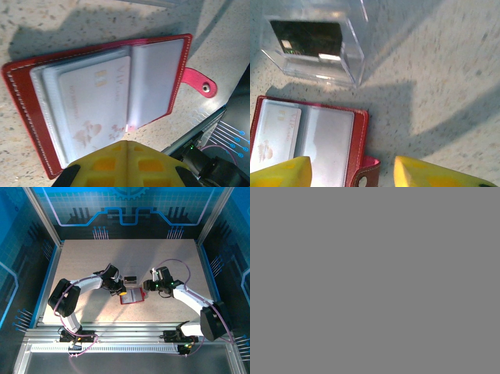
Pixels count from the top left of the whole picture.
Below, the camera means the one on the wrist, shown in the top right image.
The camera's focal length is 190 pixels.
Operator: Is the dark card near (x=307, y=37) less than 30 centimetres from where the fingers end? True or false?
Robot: true
